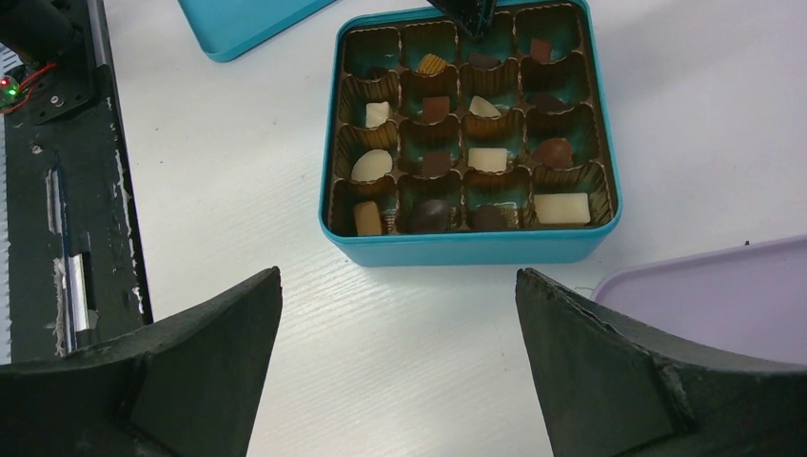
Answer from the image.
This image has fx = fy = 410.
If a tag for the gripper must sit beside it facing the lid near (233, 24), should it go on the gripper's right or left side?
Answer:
left
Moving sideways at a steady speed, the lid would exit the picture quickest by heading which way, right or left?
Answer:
left
